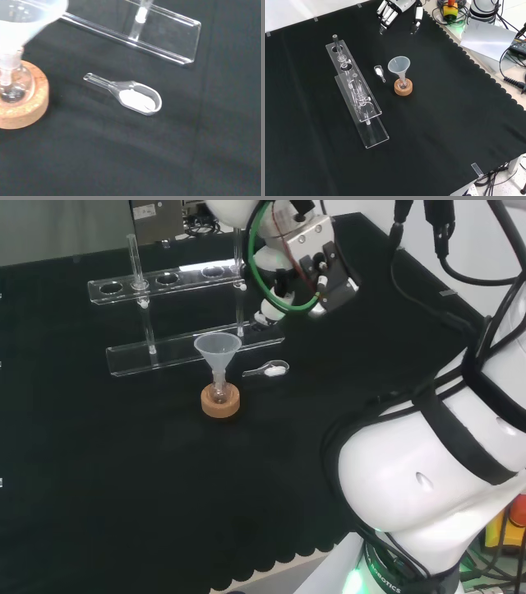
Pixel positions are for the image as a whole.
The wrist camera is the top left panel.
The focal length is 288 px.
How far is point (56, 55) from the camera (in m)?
0.394
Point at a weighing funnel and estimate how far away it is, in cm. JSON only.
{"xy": [129, 93], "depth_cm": 38.1}
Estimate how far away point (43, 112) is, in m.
0.344
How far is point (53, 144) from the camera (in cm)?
33.0
